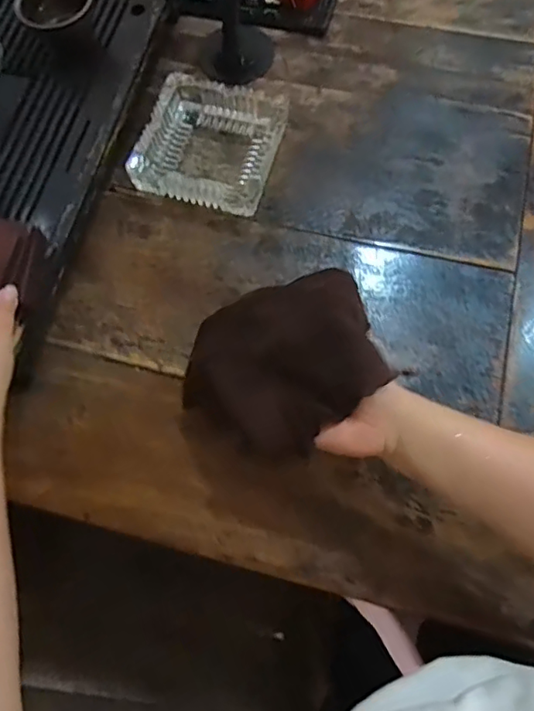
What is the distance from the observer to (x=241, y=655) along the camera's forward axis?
30.82 inches

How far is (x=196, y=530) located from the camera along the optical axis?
49.1 centimetres

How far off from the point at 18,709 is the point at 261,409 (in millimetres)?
240

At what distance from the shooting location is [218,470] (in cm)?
50.5

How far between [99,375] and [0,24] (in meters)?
0.487

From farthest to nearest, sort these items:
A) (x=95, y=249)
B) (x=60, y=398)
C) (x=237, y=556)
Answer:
(x=95, y=249)
(x=60, y=398)
(x=237, y=556)

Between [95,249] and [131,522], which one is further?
[95,249]

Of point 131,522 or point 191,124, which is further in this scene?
point 191,124

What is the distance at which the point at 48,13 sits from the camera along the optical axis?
61.4 cm

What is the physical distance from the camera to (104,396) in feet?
1.803

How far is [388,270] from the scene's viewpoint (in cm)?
57.5

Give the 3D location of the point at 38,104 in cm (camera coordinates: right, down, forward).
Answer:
(-27.3, -30.0, 63.4)

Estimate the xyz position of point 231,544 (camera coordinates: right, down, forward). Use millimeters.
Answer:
(-33, 175, 491)

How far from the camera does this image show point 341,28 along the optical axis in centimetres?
70.2

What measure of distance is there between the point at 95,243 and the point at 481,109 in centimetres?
49.0

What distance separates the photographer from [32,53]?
0.648 meters

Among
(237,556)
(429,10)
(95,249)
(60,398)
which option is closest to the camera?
(237,556)

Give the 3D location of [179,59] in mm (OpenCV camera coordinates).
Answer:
(-115, -391, 699)

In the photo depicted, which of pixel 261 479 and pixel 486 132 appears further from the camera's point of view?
pixel 486 132

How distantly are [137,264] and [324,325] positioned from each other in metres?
0.279

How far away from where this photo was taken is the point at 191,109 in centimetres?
65.1

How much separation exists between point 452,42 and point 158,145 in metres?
0.403

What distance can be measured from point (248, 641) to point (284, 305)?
58.7 cm
